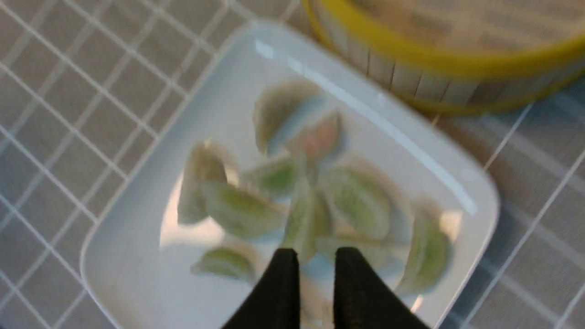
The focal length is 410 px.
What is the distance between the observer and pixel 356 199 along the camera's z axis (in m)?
0.316

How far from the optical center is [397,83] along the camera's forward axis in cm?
29.5

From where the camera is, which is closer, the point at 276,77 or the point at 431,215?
the point at 431,215

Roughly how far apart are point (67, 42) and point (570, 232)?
47.2cm

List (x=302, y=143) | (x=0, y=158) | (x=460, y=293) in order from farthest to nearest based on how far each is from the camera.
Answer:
(x=0, y=158) > (x=302, y=143) > (x=460, y=293)

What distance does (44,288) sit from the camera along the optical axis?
14.13 inches

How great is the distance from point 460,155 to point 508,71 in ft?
0.216

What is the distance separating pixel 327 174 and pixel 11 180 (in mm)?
297

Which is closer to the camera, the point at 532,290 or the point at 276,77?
the point at 532,290

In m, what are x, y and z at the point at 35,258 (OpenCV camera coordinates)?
(-0.234, 0.076, 0.367)

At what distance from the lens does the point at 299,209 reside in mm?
324

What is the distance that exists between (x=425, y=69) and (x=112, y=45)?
298 mm

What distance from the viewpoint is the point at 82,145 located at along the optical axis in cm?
38.1

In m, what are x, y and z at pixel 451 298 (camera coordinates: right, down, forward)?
(0.103, 0.087, 0.287)

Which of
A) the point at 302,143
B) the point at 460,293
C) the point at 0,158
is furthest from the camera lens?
the point at 0,158

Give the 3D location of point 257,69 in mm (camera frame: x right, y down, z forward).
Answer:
(-38, -88, 355)

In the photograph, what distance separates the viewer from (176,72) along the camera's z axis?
38.1cm

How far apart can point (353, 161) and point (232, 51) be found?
5.67 inches

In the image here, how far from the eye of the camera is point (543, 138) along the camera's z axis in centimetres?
31.6

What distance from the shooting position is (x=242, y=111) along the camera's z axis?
354 millimetres

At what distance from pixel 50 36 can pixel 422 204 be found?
39.3cm

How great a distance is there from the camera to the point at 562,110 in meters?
0.317

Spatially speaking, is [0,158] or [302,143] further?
[0,158]
